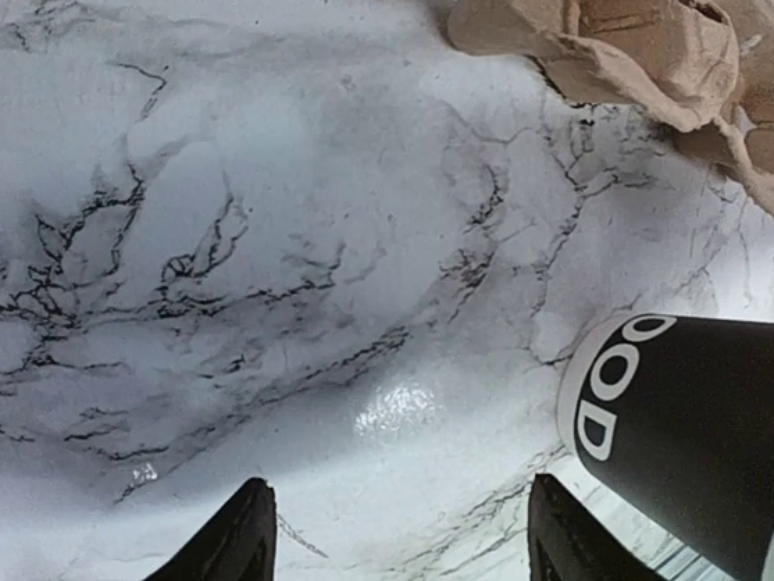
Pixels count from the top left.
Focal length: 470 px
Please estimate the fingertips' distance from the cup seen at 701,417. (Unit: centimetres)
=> 8.1
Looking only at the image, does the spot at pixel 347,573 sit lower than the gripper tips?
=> yes
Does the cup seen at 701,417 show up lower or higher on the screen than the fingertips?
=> higher
